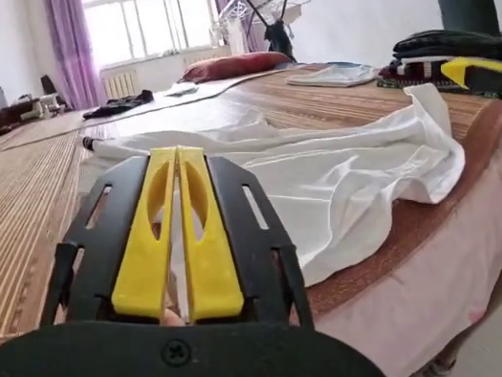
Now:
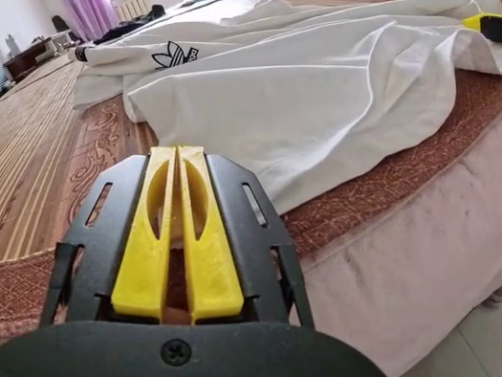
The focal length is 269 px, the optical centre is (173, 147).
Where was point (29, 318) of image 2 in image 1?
out of view
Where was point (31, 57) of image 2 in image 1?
[16, 113]
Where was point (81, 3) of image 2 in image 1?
[72, 69]
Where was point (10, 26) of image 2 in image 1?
[3, 78]
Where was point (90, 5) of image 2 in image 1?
[80, 72]
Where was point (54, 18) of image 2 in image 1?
[43, 78]
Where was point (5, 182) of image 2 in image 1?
[13, 255]
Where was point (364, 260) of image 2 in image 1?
hidden
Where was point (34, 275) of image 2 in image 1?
hidden
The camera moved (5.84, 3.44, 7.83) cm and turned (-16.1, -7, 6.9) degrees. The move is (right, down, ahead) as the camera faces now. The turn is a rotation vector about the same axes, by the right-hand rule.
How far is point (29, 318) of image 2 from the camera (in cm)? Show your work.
Match in image 1: out of view, so can't triangulate
Estimated depth ≈ 14.6 cm
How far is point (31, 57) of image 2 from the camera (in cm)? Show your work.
Match in image 1: (16, 113)
Lens distortion: too large to triangulate
Estimated depth ≈ 234.5 cm
